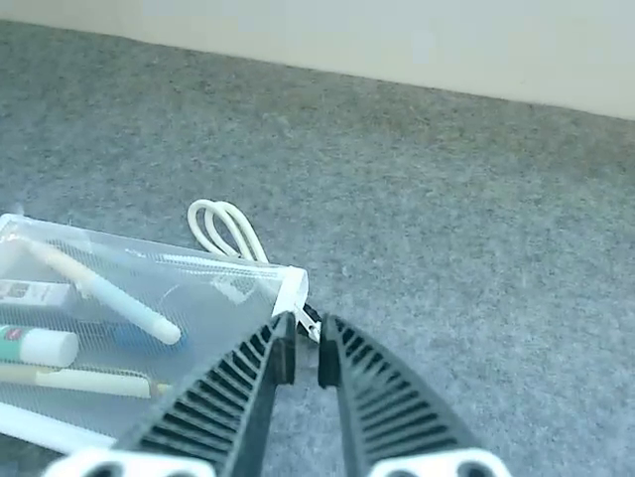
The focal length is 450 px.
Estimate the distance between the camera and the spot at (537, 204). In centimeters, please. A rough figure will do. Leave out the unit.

36

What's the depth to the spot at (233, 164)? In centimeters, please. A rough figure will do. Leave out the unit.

38

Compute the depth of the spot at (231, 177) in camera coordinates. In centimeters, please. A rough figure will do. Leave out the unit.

37

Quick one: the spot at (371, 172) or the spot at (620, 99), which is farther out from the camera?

spot at (620, 99)

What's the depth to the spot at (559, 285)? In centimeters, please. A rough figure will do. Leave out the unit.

31

